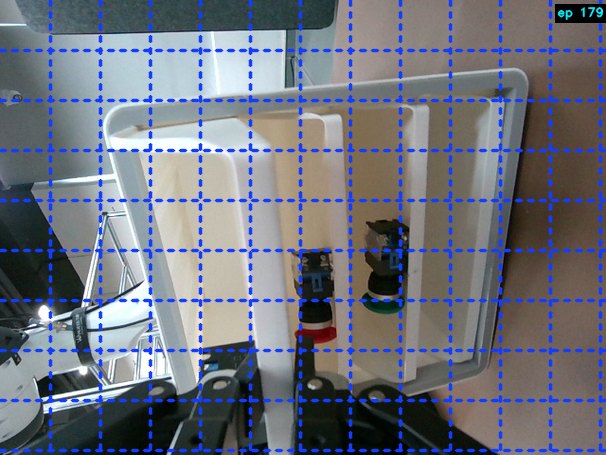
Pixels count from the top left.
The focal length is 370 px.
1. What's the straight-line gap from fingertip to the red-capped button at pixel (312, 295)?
14.3 centimetres
